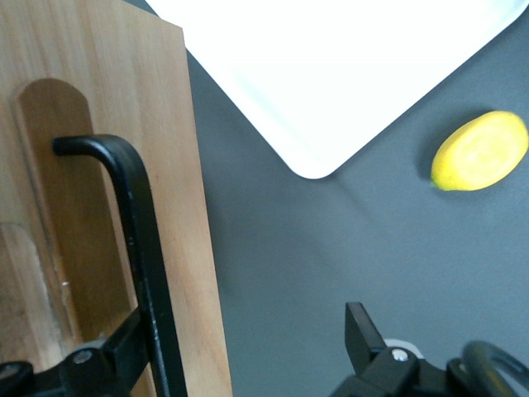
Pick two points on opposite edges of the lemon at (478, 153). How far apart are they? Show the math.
Physical span: about 5.7 cm
Edges: (463, 126), (495, 182)
Span in pixels = sqrt((495 - 463)^2 + (182 - 126)^2) = 64 px
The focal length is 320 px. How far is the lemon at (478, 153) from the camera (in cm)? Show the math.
Depth = focal length * physical span / span in pixels = 320 * 5.7 / 64 = 28.5 cm
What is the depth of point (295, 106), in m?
0.35
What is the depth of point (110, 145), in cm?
10.9
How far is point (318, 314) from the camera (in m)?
0.42
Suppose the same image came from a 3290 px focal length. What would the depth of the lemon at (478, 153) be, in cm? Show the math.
Depth = focal length * physical span / span in pixels = 3290 * 5.7 / 64 = 293.0 cm
